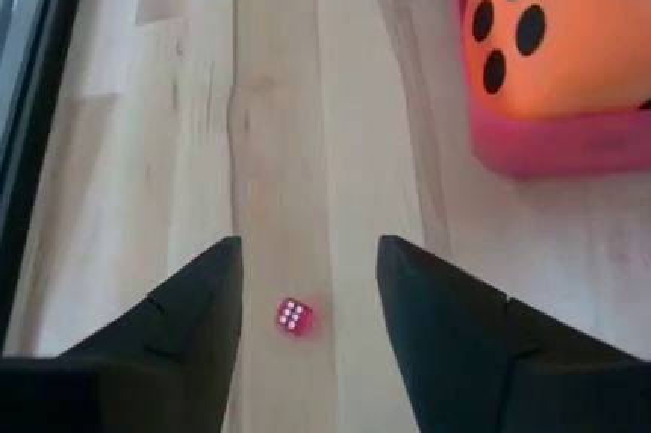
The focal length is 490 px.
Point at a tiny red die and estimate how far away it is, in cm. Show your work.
Pixel: (292, 318)
Opposite edges: (277, 307), (314, 328)
Apparent size = sqrt((314 - 277)**2 + (328 - 307)**2) = 43 px
Physical size ~ 2.0 cm
Distance from the camera = focal length * physical size / apparent size = 490 * 2.0 / 43 = 22.8 cm
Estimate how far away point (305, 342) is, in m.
0.224
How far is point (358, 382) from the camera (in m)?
0.211
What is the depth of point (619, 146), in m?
0.186
